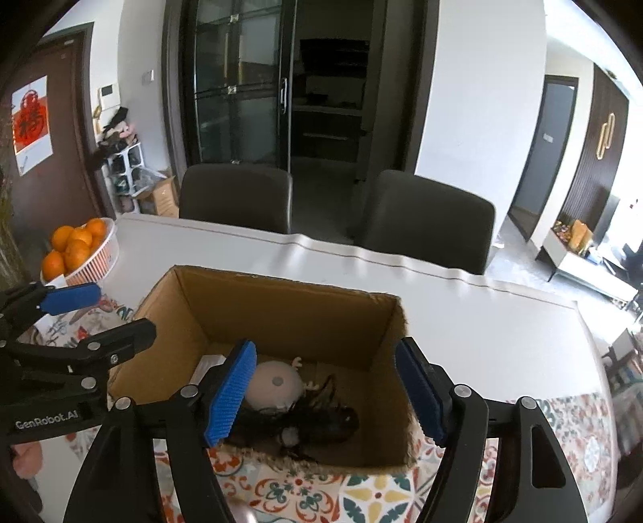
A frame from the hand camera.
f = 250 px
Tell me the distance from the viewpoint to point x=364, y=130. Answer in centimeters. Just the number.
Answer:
125.3
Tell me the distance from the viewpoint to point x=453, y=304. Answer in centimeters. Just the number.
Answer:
41.5
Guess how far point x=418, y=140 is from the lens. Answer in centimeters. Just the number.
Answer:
100.1
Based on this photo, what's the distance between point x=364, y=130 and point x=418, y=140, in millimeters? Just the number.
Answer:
390
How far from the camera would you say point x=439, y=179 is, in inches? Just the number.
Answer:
43.7
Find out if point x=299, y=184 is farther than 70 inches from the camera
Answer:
Yes
